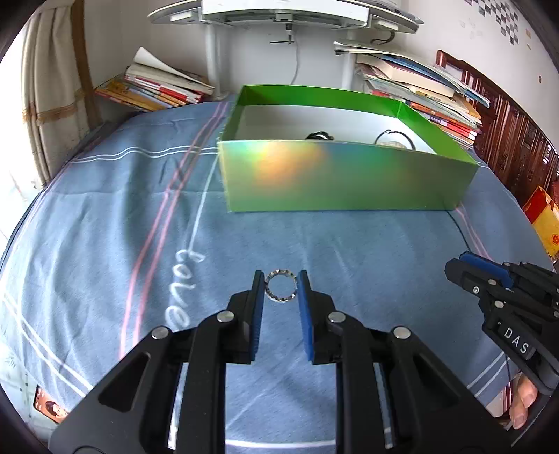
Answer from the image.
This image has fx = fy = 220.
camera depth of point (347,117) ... 0.317 m
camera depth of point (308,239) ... 0.180 m
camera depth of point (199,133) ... 0.317 m
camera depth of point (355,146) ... 0.148 m
